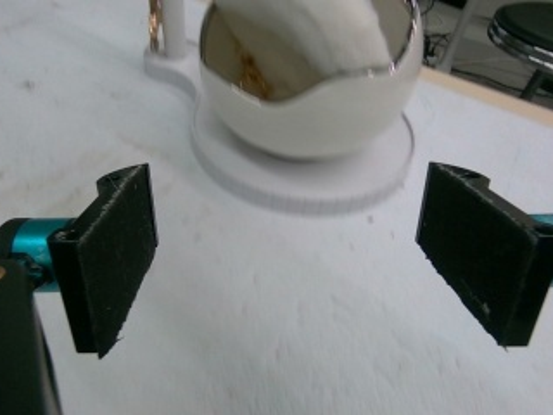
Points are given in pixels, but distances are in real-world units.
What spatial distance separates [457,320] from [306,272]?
0.268ft

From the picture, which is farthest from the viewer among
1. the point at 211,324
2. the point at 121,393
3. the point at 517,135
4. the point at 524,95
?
the point at 524,95

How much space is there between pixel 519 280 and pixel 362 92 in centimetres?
13.5

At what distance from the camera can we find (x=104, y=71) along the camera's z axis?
333 mm

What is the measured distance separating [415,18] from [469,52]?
199.2 cm

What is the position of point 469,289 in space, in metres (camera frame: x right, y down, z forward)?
(0.046, 0.020, 0.093)

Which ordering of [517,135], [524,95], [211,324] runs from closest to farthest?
1. [211,324]
2. [517,135]
3. [524,95]

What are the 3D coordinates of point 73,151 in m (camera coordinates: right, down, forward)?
(-0.144, -0.040, 0.258)

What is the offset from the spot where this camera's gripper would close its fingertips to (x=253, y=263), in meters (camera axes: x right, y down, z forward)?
(-0.016, 0.025, 0.099)

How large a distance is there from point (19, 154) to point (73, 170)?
43 millimetres

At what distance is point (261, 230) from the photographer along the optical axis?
0.747 feet

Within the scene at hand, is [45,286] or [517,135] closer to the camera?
[45,286]

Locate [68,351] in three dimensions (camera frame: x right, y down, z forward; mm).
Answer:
(-97, 67, 168)

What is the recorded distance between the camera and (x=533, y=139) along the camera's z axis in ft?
1.06

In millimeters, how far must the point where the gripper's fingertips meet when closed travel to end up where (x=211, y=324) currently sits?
95

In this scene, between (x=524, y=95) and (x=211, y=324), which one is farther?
(x=524, y=95)

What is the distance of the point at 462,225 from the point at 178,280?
147mm

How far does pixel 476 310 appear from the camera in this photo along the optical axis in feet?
0.30

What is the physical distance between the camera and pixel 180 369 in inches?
6.66

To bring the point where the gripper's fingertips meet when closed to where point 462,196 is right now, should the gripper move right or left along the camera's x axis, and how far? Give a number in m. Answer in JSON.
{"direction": "right", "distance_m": 0.043}

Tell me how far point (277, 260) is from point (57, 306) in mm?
116

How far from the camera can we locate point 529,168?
29.7 cm

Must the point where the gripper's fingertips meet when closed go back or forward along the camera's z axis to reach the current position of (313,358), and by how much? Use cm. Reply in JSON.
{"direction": "forward", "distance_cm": 6.7}

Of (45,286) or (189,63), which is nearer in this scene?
(45,286)

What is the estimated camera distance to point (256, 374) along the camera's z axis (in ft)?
0.56

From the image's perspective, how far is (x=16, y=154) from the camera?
0.25 meters

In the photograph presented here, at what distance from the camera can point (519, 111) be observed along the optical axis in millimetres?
356
